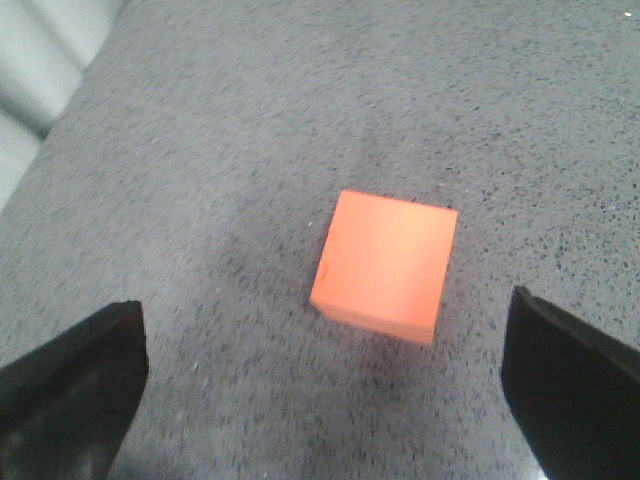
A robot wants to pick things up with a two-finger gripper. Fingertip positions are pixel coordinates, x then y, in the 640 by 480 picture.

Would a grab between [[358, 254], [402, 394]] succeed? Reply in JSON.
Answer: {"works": false, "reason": "finger_hits_object"}

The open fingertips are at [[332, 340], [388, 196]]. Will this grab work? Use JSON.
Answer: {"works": true}

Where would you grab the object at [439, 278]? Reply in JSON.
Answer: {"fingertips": [[317, 254], [466, 290]]}

